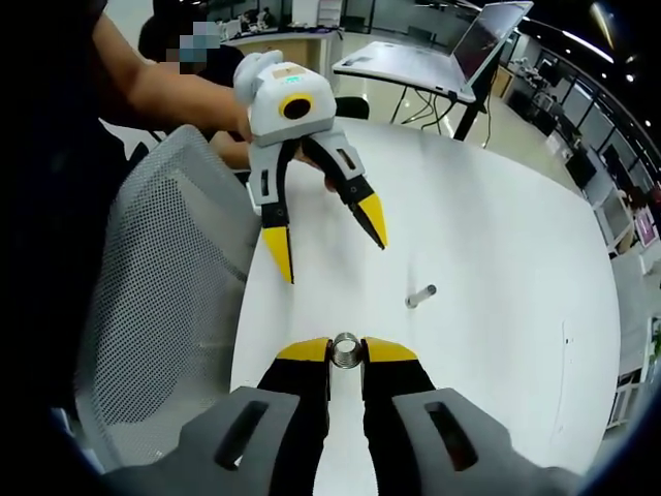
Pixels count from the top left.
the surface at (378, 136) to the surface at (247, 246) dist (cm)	33.5
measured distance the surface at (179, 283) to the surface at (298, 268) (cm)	15.1
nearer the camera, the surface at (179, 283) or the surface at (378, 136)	surface at (179, 283)
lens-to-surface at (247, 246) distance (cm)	30.1
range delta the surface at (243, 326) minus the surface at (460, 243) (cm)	-7.1
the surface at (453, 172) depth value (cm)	38.4
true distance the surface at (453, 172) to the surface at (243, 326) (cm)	45.2
